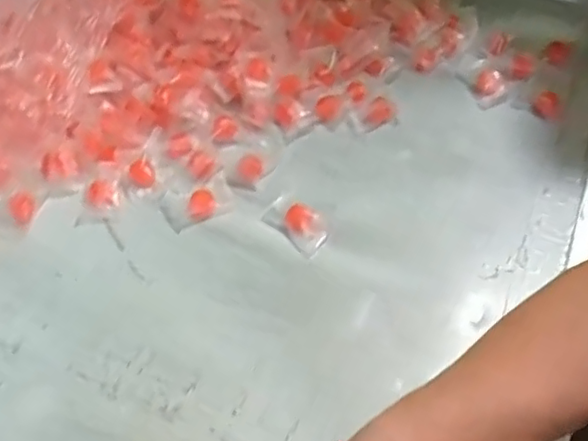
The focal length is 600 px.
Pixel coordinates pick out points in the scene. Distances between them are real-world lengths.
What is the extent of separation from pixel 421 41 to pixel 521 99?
0.11m

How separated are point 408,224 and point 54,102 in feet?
1.01

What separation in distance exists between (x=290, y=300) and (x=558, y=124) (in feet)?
0.97

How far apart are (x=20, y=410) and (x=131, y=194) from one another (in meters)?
0.19

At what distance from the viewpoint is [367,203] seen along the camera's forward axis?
1.631 feet

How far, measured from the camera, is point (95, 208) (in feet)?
1.66

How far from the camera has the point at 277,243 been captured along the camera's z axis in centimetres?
47.9

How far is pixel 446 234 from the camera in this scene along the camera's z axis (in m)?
0.48

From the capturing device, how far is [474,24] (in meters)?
0.58

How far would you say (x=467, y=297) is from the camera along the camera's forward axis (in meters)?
0.45

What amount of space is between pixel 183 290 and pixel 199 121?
0.16m

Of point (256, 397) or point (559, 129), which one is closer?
point (256, 397)

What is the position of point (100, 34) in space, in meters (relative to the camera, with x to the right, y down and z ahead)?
(-0.172, -0.165, 0.533)

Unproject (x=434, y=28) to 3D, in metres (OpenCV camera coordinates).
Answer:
(0.138, -0.188, 0.586)

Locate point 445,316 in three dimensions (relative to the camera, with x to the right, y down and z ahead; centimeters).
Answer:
(11.2, 7.1, 44.1)

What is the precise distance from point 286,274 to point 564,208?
23.4 cm

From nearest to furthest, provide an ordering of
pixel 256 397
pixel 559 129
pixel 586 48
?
pixel 256 397
pixel 559 129
pixel 586 48

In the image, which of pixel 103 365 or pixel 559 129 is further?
pixel 559 129

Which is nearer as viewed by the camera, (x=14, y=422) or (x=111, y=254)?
(x=14, y=422)

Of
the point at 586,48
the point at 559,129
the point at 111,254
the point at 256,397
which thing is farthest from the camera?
the point at 586,48

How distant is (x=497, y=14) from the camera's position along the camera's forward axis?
2.102 ft

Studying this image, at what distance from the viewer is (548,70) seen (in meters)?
0.57

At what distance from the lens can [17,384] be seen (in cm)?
43.4
